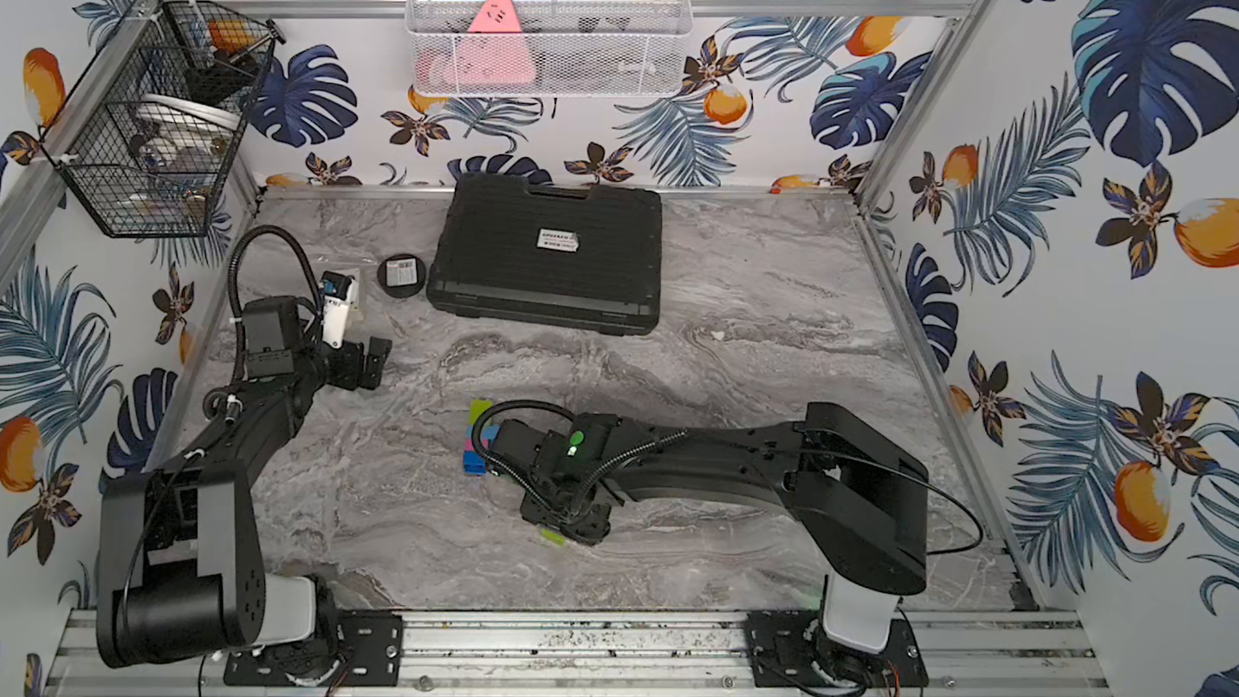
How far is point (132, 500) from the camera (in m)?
0.449
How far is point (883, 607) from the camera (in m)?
0.558
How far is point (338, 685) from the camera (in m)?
0.722
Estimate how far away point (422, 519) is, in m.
0.865
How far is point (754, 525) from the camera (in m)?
0.859
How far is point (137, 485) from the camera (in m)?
0.455
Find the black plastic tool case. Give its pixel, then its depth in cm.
(509, 247), 106.4 cm
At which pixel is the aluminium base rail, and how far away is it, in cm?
(446, 656), 76.9 cm
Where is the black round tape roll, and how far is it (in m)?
(401, 276), 1.089 m
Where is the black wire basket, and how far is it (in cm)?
(153, 148), 84.4 cm
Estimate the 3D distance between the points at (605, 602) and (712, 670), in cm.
13.9
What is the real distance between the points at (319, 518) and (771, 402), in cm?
66.8
